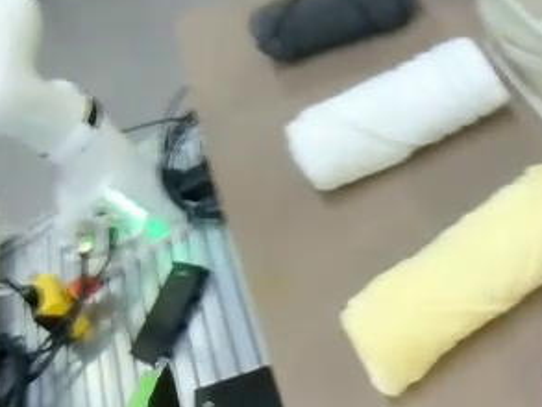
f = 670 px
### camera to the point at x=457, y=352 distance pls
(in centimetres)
52.9

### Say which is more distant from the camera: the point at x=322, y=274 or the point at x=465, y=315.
point at x=322, y=274

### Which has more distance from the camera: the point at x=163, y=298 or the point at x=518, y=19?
point at x=163, y=298

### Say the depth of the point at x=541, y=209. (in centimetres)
48.4

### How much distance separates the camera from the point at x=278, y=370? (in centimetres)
60.7

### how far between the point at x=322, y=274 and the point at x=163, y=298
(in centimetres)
33.9

